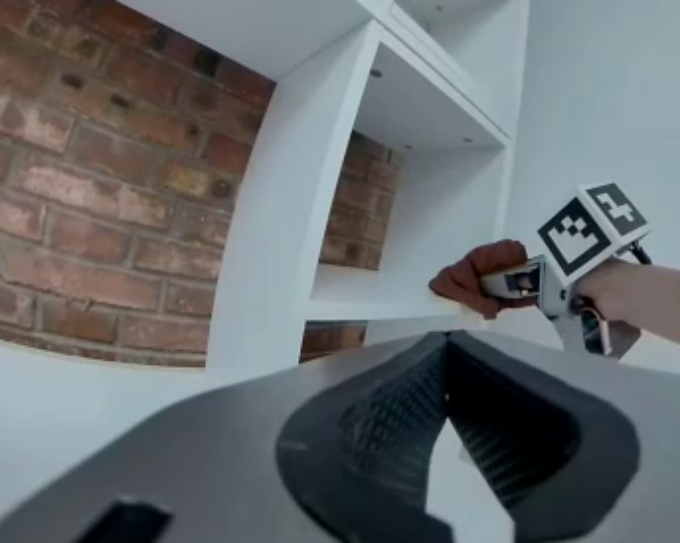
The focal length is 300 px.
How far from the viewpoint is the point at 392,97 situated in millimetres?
316

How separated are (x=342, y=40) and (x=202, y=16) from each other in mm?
181

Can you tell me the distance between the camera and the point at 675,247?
14.64 inches

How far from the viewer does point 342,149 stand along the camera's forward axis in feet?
0.736

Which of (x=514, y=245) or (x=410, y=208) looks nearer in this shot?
(x=514, y=245)

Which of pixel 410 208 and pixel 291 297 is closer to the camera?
pixel 291 297

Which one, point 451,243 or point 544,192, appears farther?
point 544,192

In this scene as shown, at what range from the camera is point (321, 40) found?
0.261 m

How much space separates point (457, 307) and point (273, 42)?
0.389 metres

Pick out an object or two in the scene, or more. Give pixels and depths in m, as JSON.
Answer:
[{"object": "cloth", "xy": [465, 279], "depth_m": 0.356}]

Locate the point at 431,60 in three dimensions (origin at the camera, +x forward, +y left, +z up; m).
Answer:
(0.246, -0.084, 0.216)

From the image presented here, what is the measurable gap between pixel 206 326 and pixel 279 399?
0.481 m

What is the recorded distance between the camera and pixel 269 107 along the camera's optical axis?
0.379 meters

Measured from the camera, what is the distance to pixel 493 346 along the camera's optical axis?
94 mm

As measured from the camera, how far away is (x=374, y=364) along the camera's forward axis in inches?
3.74

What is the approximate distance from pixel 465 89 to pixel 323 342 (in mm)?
534

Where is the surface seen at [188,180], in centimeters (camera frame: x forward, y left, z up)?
(44.3, 23.2, 12.3)

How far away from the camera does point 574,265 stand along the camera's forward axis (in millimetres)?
200
